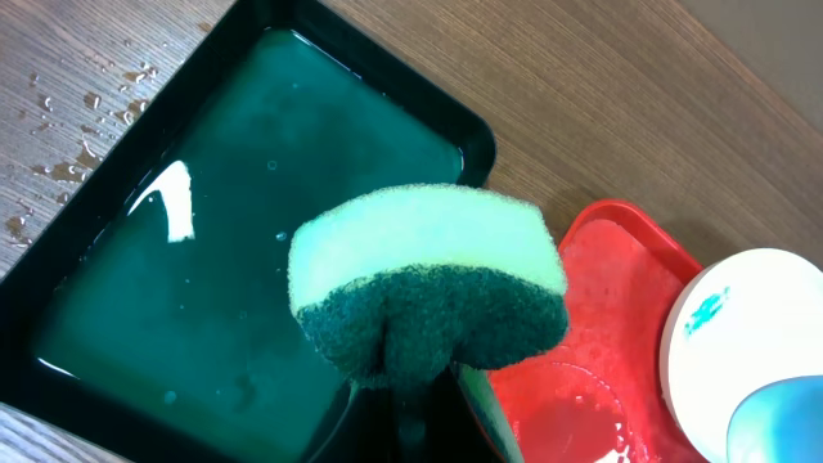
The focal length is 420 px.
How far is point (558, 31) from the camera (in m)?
0.362
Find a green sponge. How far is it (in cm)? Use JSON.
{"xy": [427, 281], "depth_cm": 7.3}
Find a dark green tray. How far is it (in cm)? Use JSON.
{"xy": [158, 358], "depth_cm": 24.6}
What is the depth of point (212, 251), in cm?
26.1
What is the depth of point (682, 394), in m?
0.341
